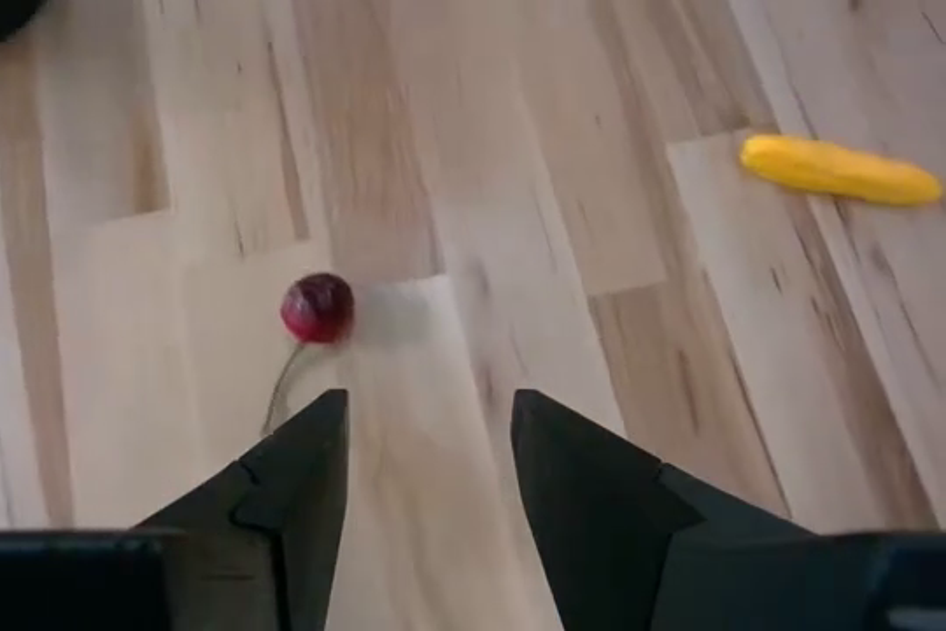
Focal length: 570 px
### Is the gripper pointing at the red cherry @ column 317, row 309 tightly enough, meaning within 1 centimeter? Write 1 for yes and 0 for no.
0

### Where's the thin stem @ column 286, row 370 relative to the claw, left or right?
Left

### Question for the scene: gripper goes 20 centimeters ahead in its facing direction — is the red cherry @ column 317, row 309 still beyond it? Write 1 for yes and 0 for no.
0

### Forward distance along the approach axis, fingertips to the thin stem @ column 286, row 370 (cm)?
7.5 centimeters

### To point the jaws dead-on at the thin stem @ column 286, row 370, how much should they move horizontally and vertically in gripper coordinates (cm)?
4.4 centimeters left; 2.5 centimeters down

